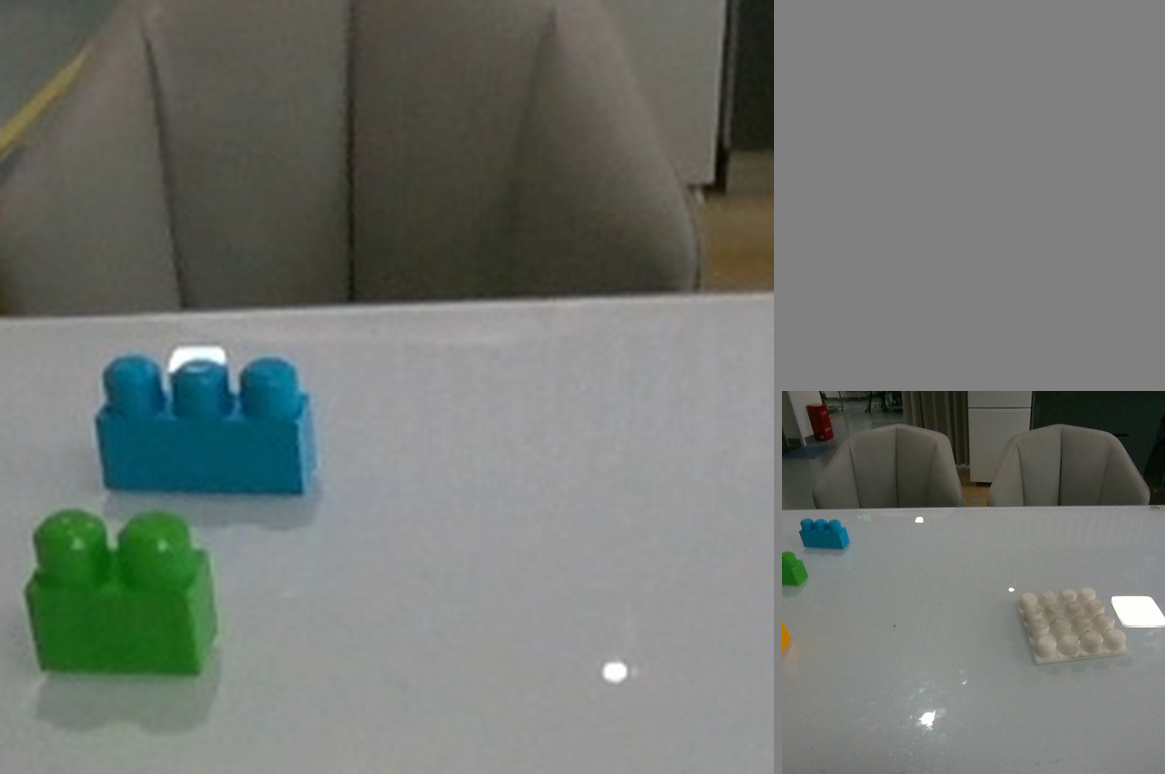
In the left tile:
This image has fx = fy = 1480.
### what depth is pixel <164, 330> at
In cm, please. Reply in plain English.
The distance from the camera to pixel <164, 330> is 89.9 cm.

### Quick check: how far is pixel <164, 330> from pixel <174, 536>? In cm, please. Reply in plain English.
The direct distance between pixel <164, 330> and pixel <174, 536> works out to 37.0 cm.

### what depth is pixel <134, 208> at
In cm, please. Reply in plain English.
Pixel <134, 208> sits 102.6 cm from the camera.

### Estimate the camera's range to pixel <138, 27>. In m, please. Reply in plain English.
Relative to the camera, pixel <138, 27> sits at a depth of 1.032 m.

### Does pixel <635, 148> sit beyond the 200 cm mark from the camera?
No

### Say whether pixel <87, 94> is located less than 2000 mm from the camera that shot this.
Yes

